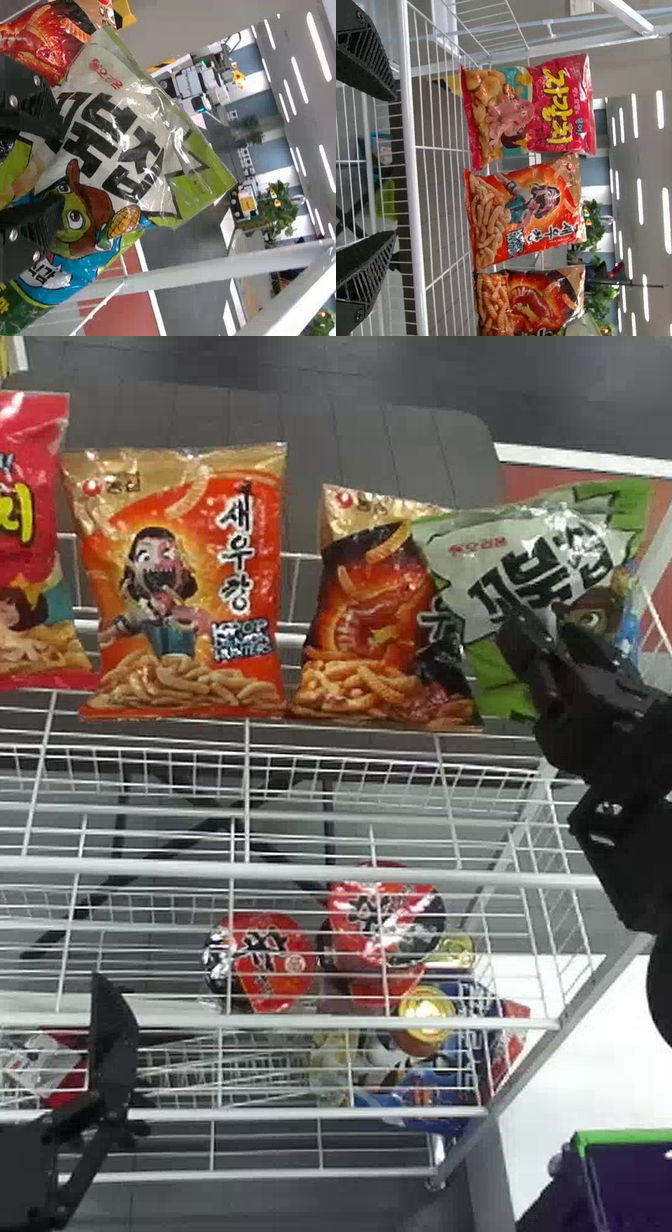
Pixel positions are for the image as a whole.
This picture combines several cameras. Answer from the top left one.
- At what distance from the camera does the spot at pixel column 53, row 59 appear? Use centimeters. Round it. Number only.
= 23
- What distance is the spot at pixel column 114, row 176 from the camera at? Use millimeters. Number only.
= 160
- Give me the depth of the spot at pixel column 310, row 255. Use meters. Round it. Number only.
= 0.23
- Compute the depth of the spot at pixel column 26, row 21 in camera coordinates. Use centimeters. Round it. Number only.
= 24
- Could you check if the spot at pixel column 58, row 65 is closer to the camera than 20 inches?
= yes
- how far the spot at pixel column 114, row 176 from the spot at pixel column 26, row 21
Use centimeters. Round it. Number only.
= 18
